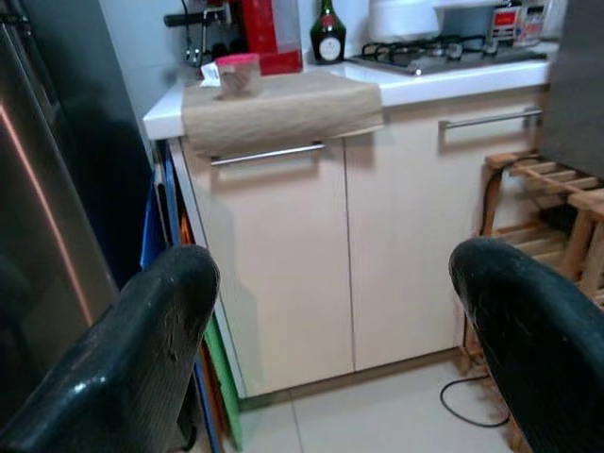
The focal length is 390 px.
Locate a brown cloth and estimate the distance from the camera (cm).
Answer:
(282, 109), 63.7 cm

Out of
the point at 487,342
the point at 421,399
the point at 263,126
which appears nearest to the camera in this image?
the point at 487,342

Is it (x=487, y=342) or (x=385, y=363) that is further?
(x=385, y=363)

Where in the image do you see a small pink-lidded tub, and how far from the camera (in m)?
(236, 74), 0.658 m

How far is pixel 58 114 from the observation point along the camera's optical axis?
63.5 cm

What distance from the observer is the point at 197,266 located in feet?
0.290

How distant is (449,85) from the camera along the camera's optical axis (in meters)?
0.702

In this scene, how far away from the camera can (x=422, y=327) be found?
0.959 metres

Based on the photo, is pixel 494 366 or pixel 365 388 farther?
pixel 365 388

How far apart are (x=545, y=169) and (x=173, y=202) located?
664mm

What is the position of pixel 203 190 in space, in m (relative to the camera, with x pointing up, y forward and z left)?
(0.061, 0.684, 0.183)

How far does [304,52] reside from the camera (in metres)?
1.067

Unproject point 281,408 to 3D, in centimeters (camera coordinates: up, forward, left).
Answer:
(-47.6, 99.6, 6.4)

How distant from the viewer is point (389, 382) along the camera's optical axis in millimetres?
1030

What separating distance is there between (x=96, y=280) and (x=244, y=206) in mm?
289

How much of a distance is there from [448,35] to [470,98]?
1.259ft

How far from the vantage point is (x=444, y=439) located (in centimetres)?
88.3

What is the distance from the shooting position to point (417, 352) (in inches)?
39.25

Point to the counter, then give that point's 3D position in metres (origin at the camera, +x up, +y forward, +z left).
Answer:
(415, 85), at (0.249, 0.688, -0.195)

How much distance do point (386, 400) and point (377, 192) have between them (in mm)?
564
